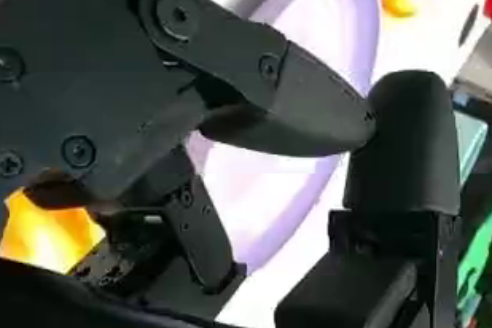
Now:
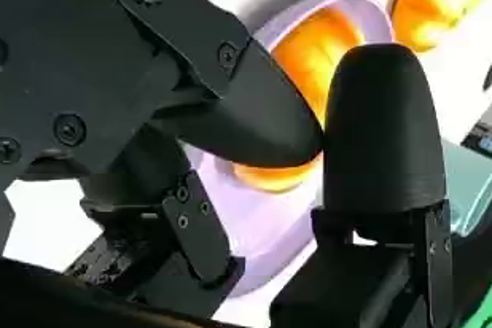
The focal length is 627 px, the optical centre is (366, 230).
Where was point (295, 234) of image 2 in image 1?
[294, 206]
